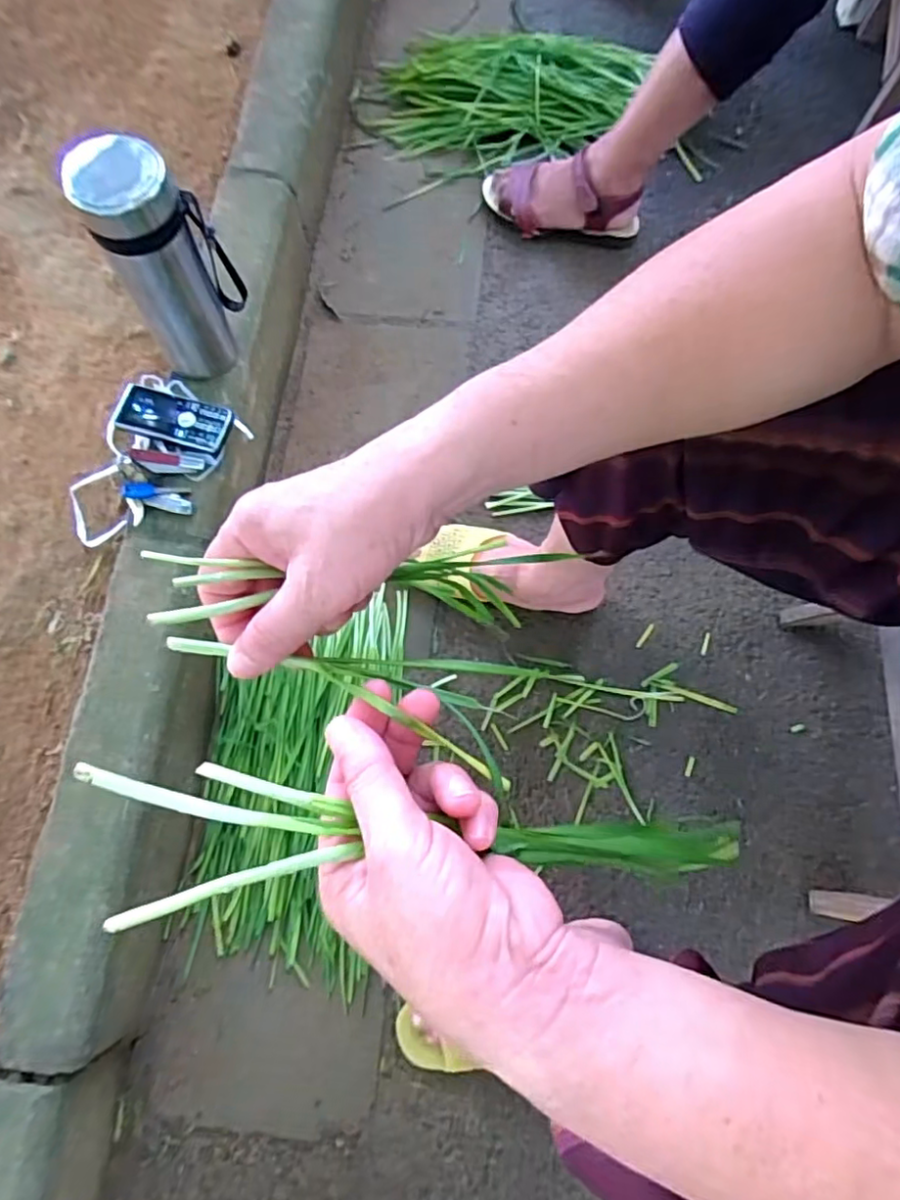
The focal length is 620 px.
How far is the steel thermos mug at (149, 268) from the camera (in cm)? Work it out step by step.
Edge pixels: (91, 135), (235, 365)
Actual size: about 27.3 cm
Size in the image = sqrt((235 - 91)^2 + (365 - 135)^2) = 271 px
Distance = focal length * actual size / size in the image = 620 * 27.3 / 271 = 62.5 cm
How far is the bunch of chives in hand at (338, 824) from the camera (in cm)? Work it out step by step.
Edge pixels: (76, 766), (737, 854)
Actual size: about 29.0 cm
Size in the image = sqrt((737 - 76)^2 + (854 - 766)^2) = 667 px
Distance = focal length * actual size / size in the image = 620 * 29.0 / 667 = 27.0 cm
